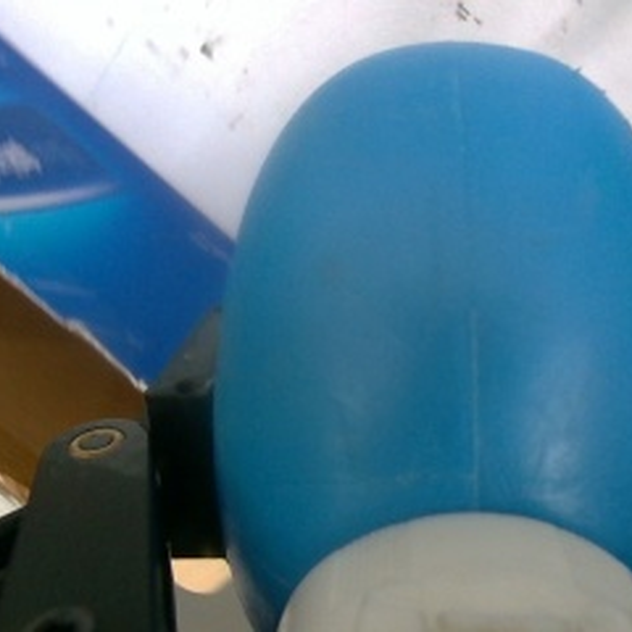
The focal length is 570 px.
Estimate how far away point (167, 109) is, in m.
0.342
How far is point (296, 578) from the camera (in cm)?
6.4
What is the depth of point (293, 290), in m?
0.067
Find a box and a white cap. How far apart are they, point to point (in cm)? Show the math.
Box: at (17, 267), depth ≈ 21.6 cm
White cap: at (454, 572), depth ≈ 5.2 cm
Offset across the image ≈ 14.6 cm
Depth offset = 21.6 − 5.2 = 16.4 cm
Distance = √(offset across the image² + depth offset²) = √(14.6² + 16.4²) = 22.0 cm
